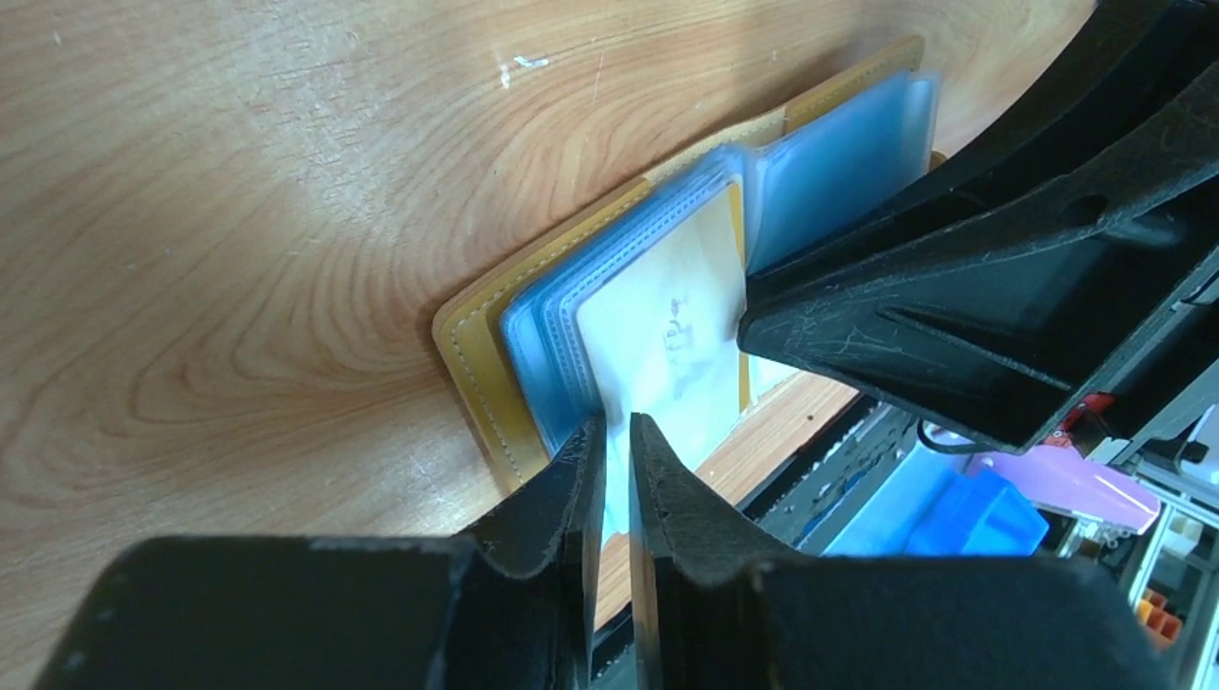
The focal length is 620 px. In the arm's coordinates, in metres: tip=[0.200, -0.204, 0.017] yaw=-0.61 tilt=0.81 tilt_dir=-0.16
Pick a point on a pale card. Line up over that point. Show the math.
Pale card: at (664, 328)
Going straight down, the gripper lands at: (578, 398)
Error right in the image ≈ 0.016 m
Error up in the image ≈ 0.020 m
Image right, in the arm's axes = (cos(yaw), sin(yaw)) = (cos(-0.61), sin(-0.61)) = (0.820, -0.573)
Image up, in the arm's axes = (-sin(yaw), cos(yaw)) = (0.573, 0.820)
Move = error right * image right + error up * image up = 0.016 * (0.820, -0.573) + 0.020 * (0.573, 0.820) = (0.025, 0.007) m
Target = tip + move = (0.200, -0.204) + (0.025, 0.007) = (0.225, -0.197) m
Length of the move = sqrt(0.025^2 + 0.007^2) = 0.026 m
Lined up to begin with (within 0.02 m)? 0.026 >= 0.02, so no
